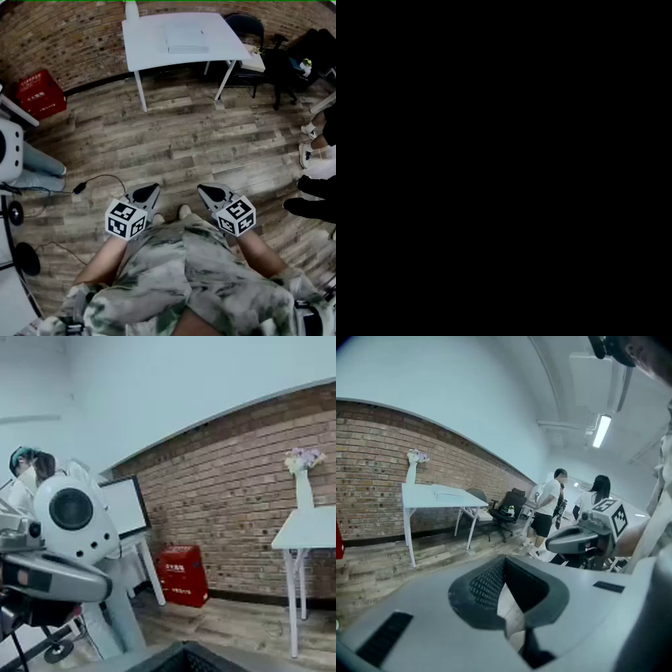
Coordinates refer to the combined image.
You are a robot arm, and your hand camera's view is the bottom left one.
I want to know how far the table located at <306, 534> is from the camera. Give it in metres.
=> 0.74
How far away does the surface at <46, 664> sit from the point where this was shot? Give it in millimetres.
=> 1328
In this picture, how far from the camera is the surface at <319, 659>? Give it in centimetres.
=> 79
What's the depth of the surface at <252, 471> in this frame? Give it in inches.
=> 53
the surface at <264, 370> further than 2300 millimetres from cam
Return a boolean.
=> false
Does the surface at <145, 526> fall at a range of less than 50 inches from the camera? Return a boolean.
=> false
